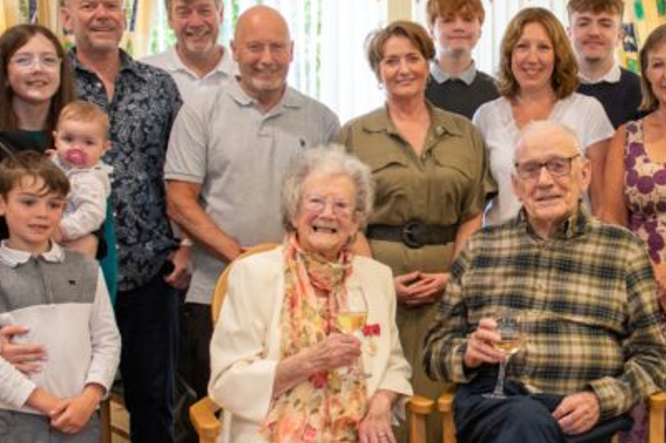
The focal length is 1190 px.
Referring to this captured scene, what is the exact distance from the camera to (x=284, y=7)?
609 centimetres

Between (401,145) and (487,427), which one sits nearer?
(487,427)

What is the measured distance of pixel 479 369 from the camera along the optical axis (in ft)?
9.26

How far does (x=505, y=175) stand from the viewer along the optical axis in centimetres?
341

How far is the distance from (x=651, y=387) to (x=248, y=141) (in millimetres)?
1353

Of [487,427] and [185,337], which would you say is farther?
[185,337]

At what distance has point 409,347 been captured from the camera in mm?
3233

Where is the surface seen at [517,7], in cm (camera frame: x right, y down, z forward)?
(100, -116, 649)

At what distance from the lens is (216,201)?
3443 mm

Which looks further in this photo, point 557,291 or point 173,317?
point 173,317

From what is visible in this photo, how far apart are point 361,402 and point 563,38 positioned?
1285 mm

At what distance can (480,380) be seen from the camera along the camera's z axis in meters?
2.82

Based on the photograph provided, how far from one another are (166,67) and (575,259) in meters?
1.95

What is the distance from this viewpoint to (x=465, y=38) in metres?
3.87

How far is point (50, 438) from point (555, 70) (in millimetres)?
1724

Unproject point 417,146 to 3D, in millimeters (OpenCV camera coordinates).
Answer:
(234, -205, 3287)

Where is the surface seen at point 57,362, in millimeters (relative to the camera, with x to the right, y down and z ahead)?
(-642, 333, 2864)

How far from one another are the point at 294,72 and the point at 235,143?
2.72 metres

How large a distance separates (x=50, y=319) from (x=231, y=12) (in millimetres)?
3337

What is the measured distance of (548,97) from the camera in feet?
11.4

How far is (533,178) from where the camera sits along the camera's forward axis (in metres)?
2.85
